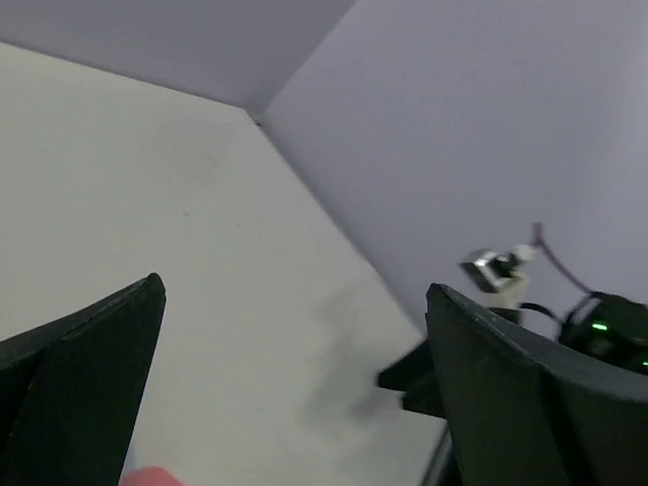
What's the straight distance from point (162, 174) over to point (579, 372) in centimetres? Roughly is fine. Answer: around 58 centimetres
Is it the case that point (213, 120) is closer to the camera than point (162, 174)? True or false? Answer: false
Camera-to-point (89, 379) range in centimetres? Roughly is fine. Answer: around 10 centimetres
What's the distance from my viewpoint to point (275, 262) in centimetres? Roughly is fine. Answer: around 65 centimetres
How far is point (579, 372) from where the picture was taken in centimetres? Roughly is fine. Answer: around 8 centimetres
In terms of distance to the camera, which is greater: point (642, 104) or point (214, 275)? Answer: point (642, 104)
